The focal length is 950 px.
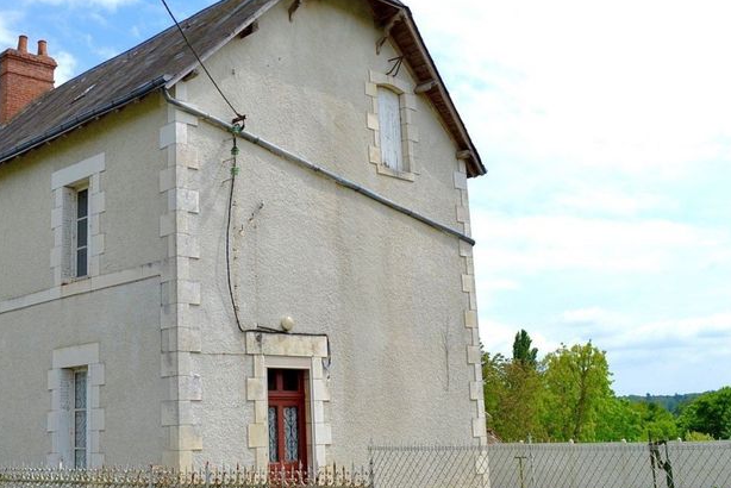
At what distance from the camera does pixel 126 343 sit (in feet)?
35.6

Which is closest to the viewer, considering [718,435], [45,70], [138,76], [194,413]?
[194,413]

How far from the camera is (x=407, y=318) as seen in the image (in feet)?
43.2

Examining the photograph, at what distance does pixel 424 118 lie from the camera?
14.5 meters

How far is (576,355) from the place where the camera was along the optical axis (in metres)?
40.3

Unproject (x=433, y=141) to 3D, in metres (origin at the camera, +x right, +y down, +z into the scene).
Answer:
(1.03, -1.57, 14.60)

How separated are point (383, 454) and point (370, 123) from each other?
177 inches

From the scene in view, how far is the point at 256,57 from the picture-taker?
11.9 meters

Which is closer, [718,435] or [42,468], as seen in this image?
[42,468]

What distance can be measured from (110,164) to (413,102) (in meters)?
4.84

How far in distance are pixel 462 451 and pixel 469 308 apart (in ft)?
6.78

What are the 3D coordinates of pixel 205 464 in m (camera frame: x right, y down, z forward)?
(-1.63, 2.24, 9.66)

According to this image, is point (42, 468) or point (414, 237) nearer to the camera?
point (42, 468)

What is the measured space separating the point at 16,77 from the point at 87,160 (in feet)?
24.1

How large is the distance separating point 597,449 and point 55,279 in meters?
14.2

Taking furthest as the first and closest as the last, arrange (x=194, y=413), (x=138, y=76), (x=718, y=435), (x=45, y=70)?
1. (x=718, y=435)
2. (x=45, y=70)
3. (x=138, y=76)
4. (x=194, y=413)

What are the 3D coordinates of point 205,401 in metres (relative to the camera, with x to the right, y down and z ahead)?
(-1.72, 1.70, 10.22)

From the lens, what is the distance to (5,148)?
47.1ft

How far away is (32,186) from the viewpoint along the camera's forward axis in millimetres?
13043

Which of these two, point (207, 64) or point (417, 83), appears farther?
point (417, 83)

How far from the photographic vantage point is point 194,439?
10.0 meters

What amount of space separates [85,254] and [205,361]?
9.76 feet

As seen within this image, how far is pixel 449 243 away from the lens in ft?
47.0
